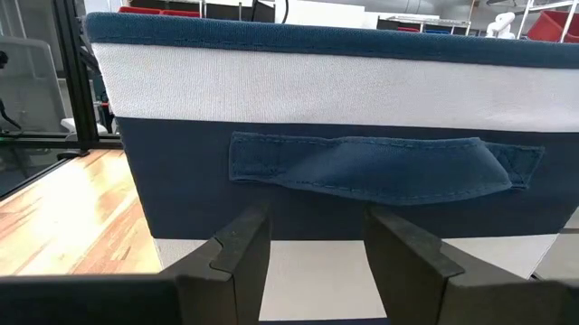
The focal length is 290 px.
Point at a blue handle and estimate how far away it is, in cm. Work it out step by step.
Pixel: (396, 171)
Edges: (230, 166), (531, 174)
Size in pixels = √((531 - 230)² + (174 - 166)²) = 301 px
True size ≈ 12.3 cm
Depth = focal length × true size / size in pixels = 290 × 12.3 / 301 = 11.9 cm
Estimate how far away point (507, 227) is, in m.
0.13
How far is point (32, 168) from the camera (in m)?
0.60
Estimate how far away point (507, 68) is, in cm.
10.0
